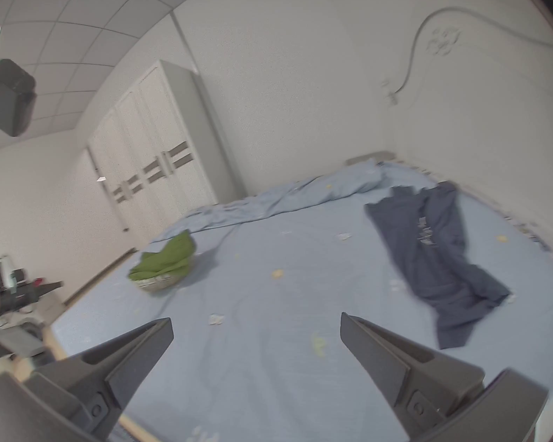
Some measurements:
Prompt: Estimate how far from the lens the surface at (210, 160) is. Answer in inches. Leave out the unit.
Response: 65.0

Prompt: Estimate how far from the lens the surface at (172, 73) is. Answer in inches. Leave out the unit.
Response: 49.4

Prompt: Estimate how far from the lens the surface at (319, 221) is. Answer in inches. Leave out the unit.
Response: 27.5

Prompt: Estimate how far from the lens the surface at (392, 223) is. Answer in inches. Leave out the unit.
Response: 19.6

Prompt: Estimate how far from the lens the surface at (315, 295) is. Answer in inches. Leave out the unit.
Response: 14.6

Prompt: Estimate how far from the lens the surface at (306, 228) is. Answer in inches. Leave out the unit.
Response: 26.5

